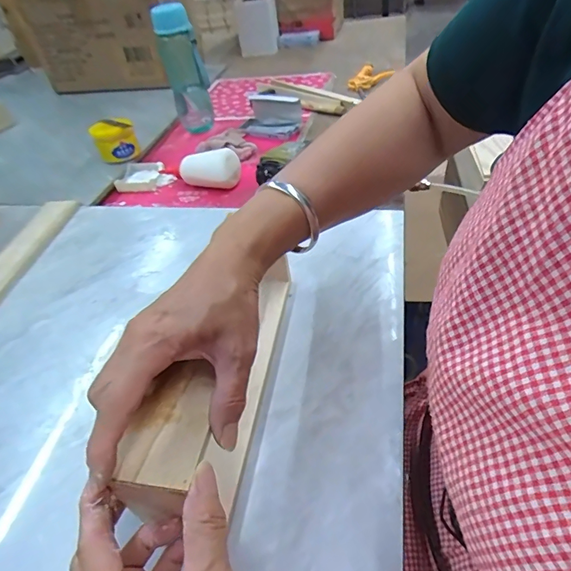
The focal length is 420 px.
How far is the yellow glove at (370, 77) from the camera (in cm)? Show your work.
Opposite edges: (356, 92), (392, 70)
True span ≈ 10.2 cm
Apparent span = √((392 - 356)² + (92 - 70)²) = 42 px
Depth = focal length · true span / apparent span = 420 · 10.2 / 42 = 102.0 cm
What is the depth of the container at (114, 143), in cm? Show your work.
Opposite edges: (108, 118), (122, 163)
True span ≈ 9.0 cm
Apparent span = √((122 - 108)² + (163 - 118)²) = 47 px
Depth = focal length · true span / apparent span = 420 · 9.0 / 47 = 80.4 cm
